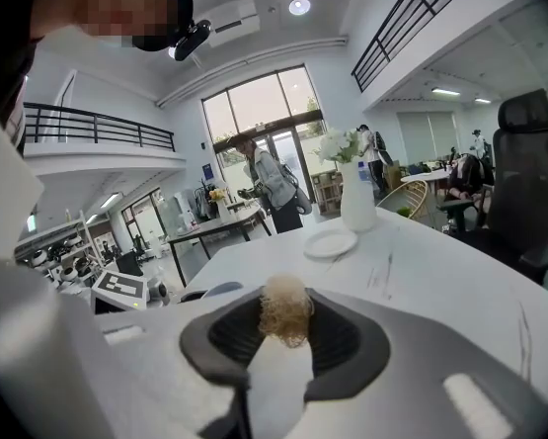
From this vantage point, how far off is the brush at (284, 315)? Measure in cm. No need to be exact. 8 cm.
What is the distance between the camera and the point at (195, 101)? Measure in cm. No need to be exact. 367 cm.
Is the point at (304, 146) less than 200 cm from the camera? No.
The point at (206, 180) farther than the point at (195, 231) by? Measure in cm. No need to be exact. 270 cm.
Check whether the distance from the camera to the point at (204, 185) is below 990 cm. Yes.
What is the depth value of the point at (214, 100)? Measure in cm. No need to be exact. 377 cm.
